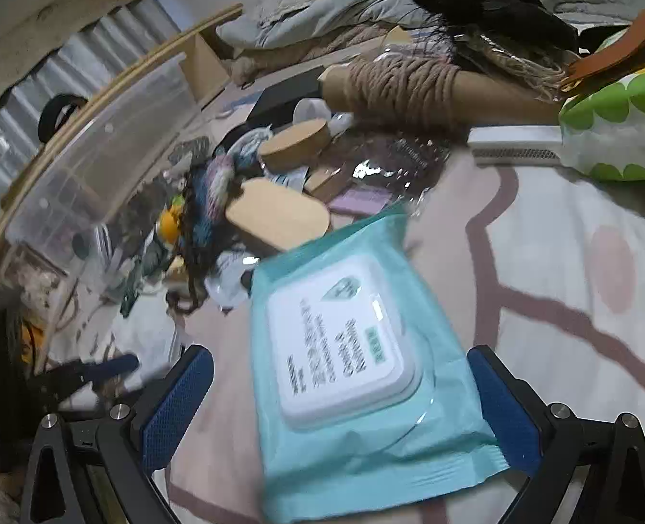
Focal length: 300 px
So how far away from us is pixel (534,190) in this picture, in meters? 0.134 meters
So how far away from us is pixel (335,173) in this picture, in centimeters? 21.6 centimeters
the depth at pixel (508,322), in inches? 4.2 inches
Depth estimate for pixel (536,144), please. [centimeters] 13.4 centimeters
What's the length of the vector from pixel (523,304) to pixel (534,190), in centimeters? 7.4 centimeters
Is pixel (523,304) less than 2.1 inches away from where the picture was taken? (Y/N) N
